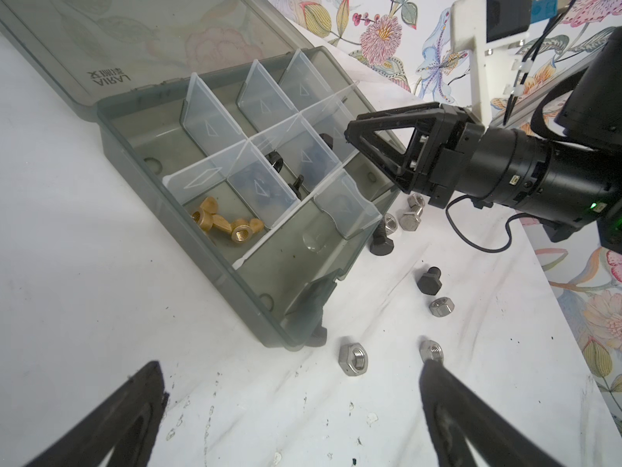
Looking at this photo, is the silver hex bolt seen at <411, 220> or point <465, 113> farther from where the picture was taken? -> the silver hex bolt seen at <411, 220>
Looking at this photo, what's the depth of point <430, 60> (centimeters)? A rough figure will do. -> 60cm
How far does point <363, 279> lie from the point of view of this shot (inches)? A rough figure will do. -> 12in
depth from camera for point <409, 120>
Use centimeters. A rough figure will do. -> 22cm
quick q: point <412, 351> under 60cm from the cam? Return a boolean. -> true
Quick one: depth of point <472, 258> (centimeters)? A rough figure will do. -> 46cm
